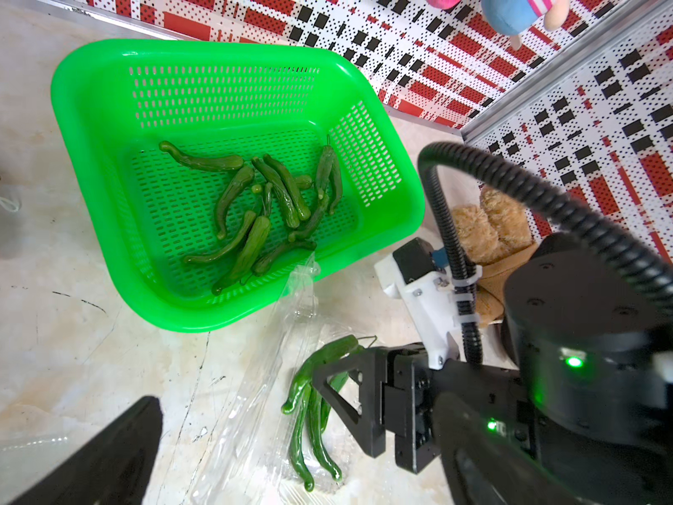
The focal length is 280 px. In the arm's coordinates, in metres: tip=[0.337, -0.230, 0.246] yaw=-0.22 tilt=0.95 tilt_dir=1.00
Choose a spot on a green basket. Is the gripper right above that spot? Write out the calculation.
Green basket: at (250, 100)
Spot straight below the gripper: (197, 389)
Error right in the picture ≈ 0.019 m
Error up in the picture ≈ 0.335 m
Picture right, in the arm's axes = (cos(yaw), sin(yaw)) = (cos(-0.22), sin(-0.22)) = (0.976, -0.218)
Picture up, in the arm's axes = (-sin(yaw), cos(yaw)) = (0.218, 0.976)
Move = error right × picture right + error up × picture up = 0.019 × (0.976, -0.218) + 0.335 × (0.218, 0.976) = (0.092, 0.323) m
Target = tip + move = (0.337, -0.230) + (0.092, 0.323) = (0.429, 0.093) m
Length of the move = √(0.092² + 0.323²) = 0.336 m
Lined up (within 0.02 m)? 0.336 ≥ 0.02, so no
